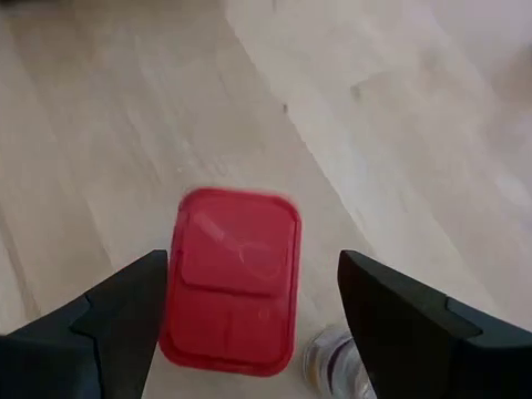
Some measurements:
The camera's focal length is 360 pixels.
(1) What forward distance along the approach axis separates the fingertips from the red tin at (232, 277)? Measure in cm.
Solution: 1.4cm
